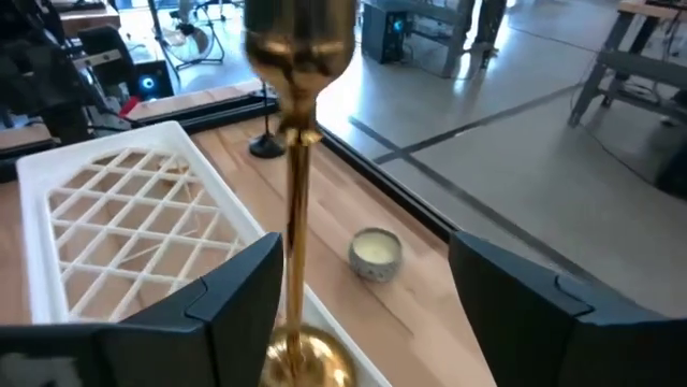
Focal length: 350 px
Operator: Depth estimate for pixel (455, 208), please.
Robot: roughly 1.90 metres
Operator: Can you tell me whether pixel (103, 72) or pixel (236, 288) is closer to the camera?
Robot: pixel (236, 288)
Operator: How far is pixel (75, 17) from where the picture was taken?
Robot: roughly 1.22 metres
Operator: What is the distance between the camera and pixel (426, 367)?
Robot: roughly 0.34 metres
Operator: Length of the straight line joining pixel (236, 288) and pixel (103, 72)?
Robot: roughly 0.45 metres
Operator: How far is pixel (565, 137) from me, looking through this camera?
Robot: roughly 2.58 metres
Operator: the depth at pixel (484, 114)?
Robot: roughly 2.81 metres
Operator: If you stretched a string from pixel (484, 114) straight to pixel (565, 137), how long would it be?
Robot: roughly 0.60 metres
